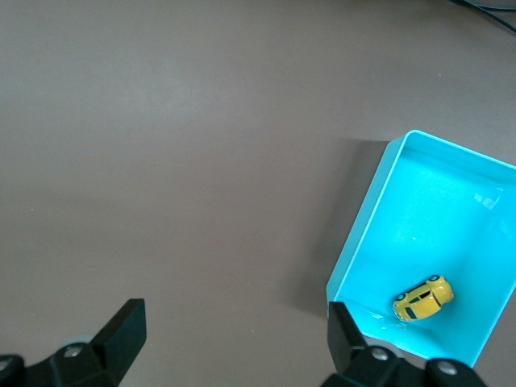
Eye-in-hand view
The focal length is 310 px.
Longest visible extent of the yellow beetle car located at column 422, row 301?
104mm, roughly.

